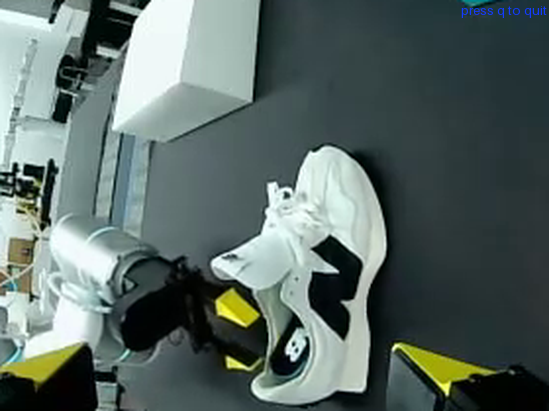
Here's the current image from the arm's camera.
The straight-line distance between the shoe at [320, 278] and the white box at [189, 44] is 43.5 centimetres.
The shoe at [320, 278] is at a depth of 40.6 centimetres.
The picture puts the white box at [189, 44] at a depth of 61.7 centimetres.
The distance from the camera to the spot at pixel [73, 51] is 329.5 centimetres.
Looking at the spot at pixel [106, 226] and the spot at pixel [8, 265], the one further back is the spot at pixel [8, 265].
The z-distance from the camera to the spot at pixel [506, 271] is 32.5 centimetres.
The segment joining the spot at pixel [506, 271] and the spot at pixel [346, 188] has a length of 18.6 centimetres.
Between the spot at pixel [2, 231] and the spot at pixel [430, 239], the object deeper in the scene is the spot at pixel [2, 231].
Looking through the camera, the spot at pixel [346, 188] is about 43.0 centimetres away.
